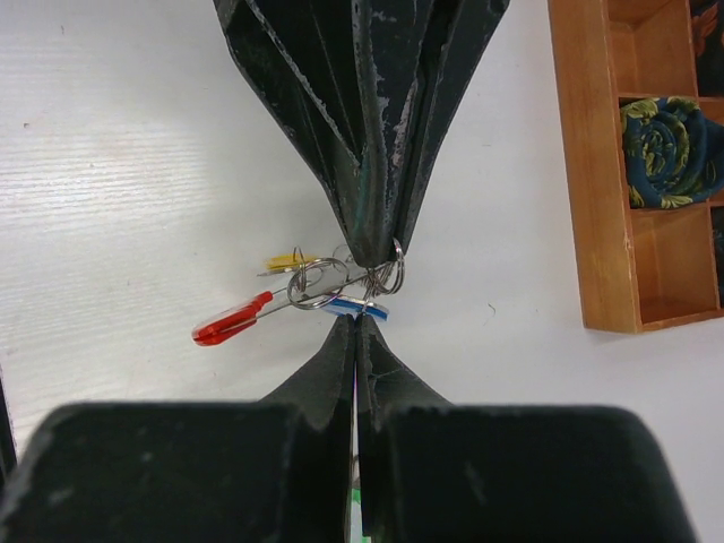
the spot at 481,344/the spot at 361,109 farther from lens ... the spot at 481,344
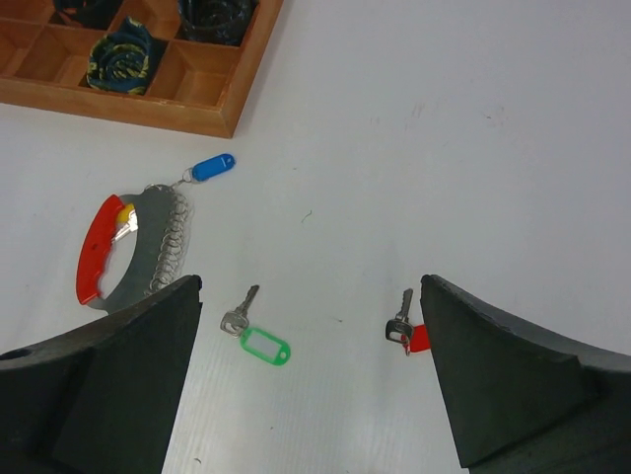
the spot at 155,192/the spot at 567,440 farther from lens ... the spot at 155,192
